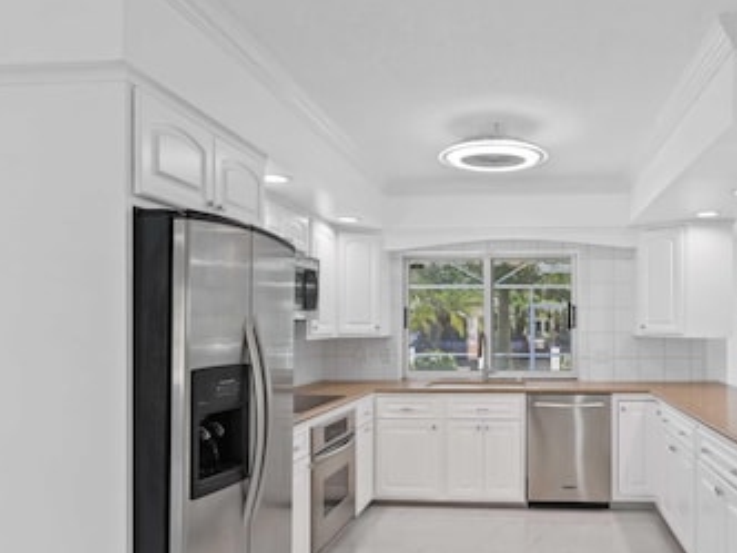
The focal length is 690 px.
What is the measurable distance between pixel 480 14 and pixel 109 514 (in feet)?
6.51

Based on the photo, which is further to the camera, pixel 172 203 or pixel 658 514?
pixel 658 514

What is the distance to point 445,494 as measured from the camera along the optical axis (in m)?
4.87

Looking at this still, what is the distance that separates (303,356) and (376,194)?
136 centimetres

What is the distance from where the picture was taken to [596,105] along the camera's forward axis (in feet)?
10.7

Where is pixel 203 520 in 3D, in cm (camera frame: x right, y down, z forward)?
(-49, 75, 217)

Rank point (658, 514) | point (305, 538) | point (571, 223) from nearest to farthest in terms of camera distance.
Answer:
point (305, 538) → point (658, 514) → point (571, 223)

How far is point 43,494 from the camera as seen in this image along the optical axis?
2.13m

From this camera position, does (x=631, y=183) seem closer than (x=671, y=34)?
No

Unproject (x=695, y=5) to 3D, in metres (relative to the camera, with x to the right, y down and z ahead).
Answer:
(1.10, -0.91, 2.21)

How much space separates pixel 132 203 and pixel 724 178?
266 cm

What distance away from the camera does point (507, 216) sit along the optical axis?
5.34 metres

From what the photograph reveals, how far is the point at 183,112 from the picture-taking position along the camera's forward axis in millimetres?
2430

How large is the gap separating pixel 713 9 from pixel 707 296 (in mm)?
2849

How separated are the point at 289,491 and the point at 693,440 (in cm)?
206

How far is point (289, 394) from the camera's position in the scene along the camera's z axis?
287cm

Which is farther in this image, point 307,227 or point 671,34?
point 307,227

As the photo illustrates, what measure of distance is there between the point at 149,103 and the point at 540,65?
1.52 m

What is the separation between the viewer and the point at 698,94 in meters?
2.76

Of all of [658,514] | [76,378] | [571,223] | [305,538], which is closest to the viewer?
[76,378]

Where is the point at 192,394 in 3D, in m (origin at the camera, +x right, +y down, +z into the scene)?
(-0.51, 0.36, 2.15)

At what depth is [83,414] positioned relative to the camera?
2.12 metres

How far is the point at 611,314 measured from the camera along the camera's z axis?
537 cm
